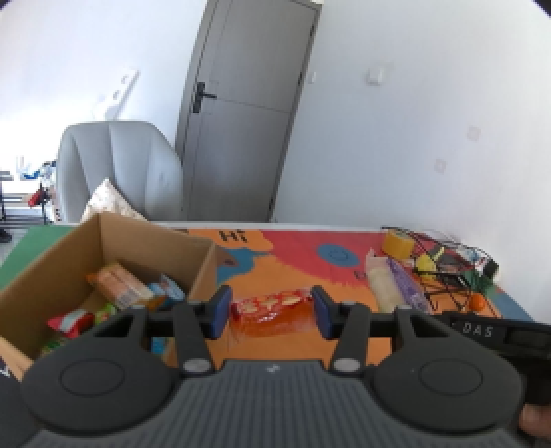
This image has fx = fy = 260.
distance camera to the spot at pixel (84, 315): 19.2 cm
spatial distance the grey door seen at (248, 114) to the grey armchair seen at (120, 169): 128.2 cm
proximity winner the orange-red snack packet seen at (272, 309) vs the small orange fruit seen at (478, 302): the orange-red snack packet
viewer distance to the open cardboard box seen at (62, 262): 19.6 cm
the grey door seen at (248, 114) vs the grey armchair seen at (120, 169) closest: the grey armchair
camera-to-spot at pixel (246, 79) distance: 165.3 cm
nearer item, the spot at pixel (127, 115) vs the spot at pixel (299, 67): the spot at pixel (127, 115)
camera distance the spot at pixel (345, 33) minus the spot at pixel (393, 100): 26.5 cm
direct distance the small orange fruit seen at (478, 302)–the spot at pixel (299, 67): 197.3 cm
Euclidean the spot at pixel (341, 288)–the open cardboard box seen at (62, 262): 40.7 cm
